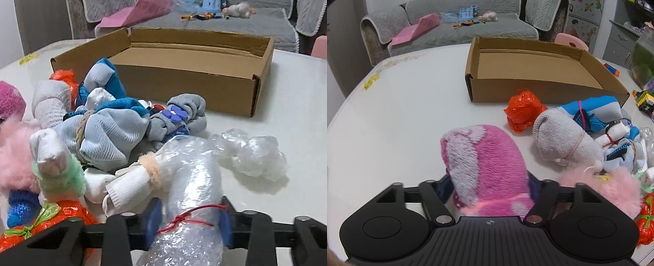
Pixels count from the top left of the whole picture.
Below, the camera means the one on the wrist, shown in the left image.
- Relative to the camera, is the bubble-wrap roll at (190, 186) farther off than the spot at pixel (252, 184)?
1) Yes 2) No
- 2
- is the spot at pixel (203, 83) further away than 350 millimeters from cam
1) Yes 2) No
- 2
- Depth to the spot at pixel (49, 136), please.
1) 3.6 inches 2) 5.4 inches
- 2
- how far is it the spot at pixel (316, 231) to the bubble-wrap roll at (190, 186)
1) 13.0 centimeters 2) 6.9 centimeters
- 2
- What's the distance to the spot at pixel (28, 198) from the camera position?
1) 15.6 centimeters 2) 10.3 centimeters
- 1
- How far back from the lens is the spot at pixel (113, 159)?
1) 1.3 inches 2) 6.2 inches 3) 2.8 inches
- 2
